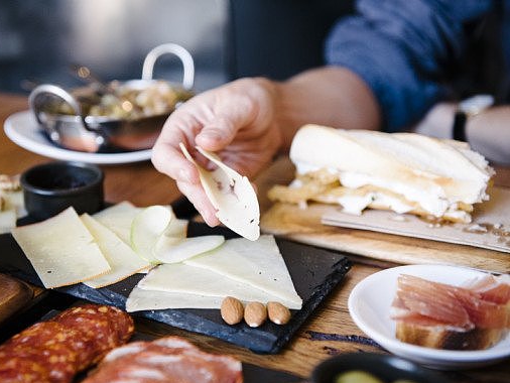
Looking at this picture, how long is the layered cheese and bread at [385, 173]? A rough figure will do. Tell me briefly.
About 16 centimetres.
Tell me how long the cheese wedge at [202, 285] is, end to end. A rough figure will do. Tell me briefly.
It measures roughly 11 centimetres.
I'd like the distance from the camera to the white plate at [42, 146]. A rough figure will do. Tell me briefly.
Approximately 89 centimetres.
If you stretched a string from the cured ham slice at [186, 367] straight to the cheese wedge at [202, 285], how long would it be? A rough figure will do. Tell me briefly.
I get 10 centimetres.
